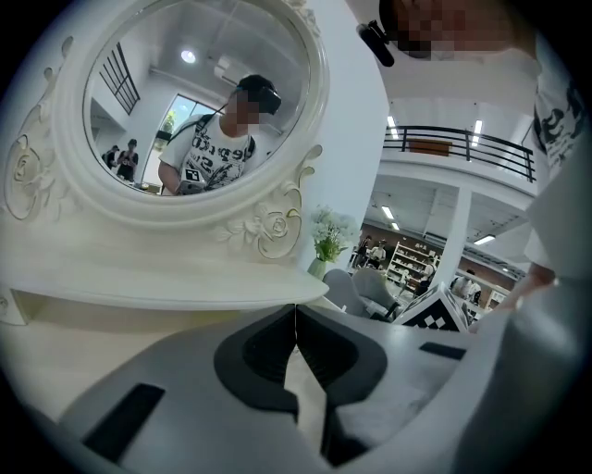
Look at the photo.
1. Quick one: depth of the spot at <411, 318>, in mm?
107 mm
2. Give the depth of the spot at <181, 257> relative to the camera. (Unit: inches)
7.9 in
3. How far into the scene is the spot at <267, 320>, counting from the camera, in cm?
7.9 cm
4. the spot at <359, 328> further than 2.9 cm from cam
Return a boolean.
true
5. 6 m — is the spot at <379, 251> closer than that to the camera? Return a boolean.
true
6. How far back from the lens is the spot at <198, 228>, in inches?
8.1 in
